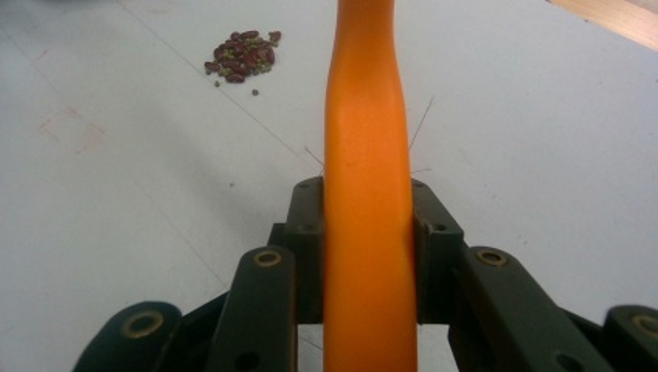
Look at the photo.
- nearer to lens (the spot at pixel (76, 217) / the spot at pixel (385, 127)): spot at pixel (385, 127)
- the spot at pixel (522, 143) z distance from camera (cm): 24.9
- the spot at pixel (638, 247)/the spot at pixel (249, 75) farther from lens: spot at pixel (249, 75)
- depth of the spot at pixel (457, 75) (cm): 28.1
- the spot at pixel (17, 151) camera range (cm): 23.6
- the spot at pixel (457, 75) → the spot at pixel (76, 217) length (cm): 29.8
